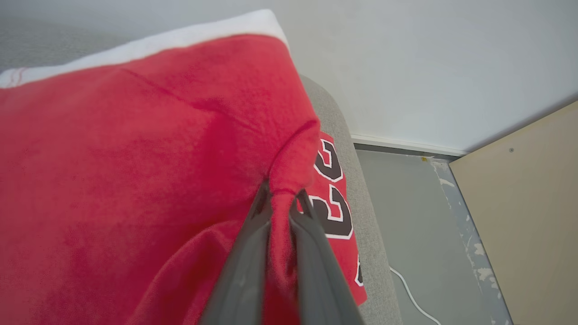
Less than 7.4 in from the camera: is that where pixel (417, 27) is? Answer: No.
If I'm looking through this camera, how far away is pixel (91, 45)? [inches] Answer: Approx. 7.6 in.
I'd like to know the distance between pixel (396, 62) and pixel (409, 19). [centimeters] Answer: Approx. 7.7 cm.
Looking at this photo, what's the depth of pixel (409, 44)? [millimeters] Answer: Approx. 372 mm.
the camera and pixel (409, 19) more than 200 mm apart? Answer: Yes.
